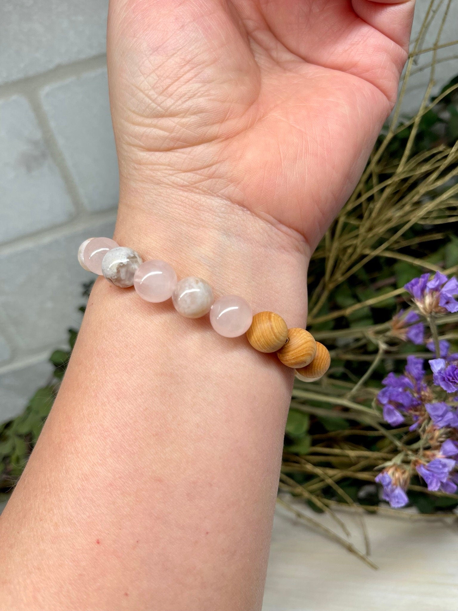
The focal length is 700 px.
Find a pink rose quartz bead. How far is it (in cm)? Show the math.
Location: (155, 281)
Opposite edges: (144, 299), (166, 262)
Span in the image = sqrt((166 - 144)^2 + (299 - 262)^2) = 43 px
Physical span: about 1.2 cm
Depth = focal length * physical span / span in the image = 700 * 1.2 / 43 = 19.5 cm
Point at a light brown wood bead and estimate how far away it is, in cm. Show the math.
Location: (267, 332)
Opposite edges: (263, 351), (272, 311)
Span in the image = sqrt((272 - 263)^2 + (351 - 311)^2) = 41 px
Physical span: about 1.1 cm
Depth = focal length * physical span / span in the image = 700 * 1.1 / 41 = 18.8 cm
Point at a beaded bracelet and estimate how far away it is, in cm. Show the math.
Location: (202, 303)
Opposite edges: (82, 245), (329, 364)
Span in the image = sqrt((329 - 82)^2 + (364 - 245)^2) = 274 px
Physical span: about 7.7 cm
Depth = focal length * physical span / span in the image = 700 * 7.7 / 274 = 19.7 cm
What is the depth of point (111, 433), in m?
0.185
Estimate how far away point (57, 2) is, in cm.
27.2
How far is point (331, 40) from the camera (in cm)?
23.9
